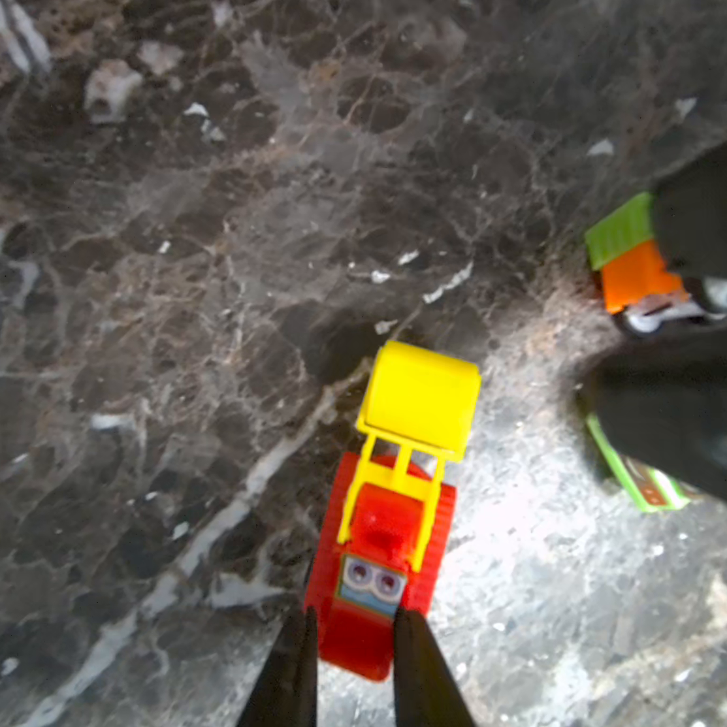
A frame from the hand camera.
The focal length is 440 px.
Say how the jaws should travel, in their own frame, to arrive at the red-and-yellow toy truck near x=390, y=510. Right by 0.7 centimeters; up by 2.2 centimeters; forward by 1.0 centimeters.
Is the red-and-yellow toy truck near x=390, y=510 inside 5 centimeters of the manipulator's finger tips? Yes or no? Yes.
